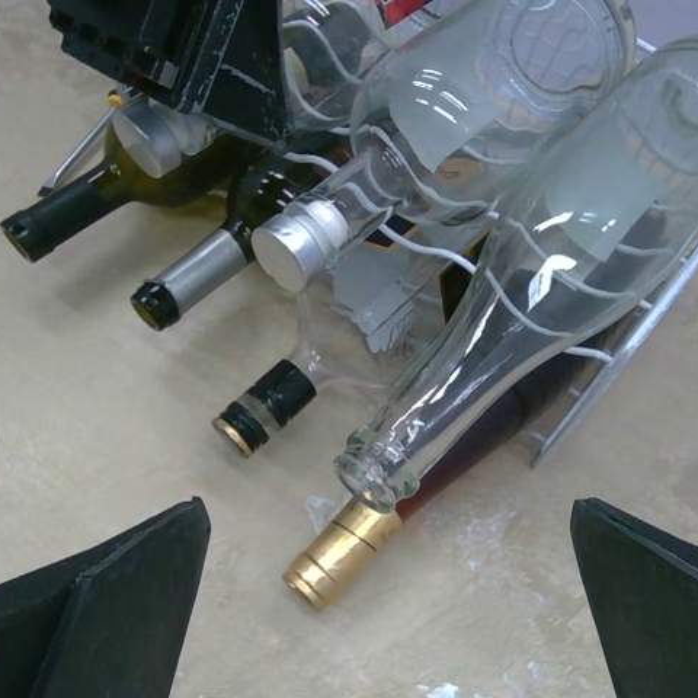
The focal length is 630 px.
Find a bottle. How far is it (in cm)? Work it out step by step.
Position in the image: (498, 79)
Opposite edges: (376, 67), (500, 194)
Size in the image = √((500 − 376)² + (194 − 67)²) = 177 px
Physical size ≈ 8.8 cm
Depth = focal length × physical size / size in the image = 630 × 8.8 / 177 = 31.3 cm
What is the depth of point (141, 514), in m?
0.360
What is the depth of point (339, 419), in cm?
40.2
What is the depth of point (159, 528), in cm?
11.5
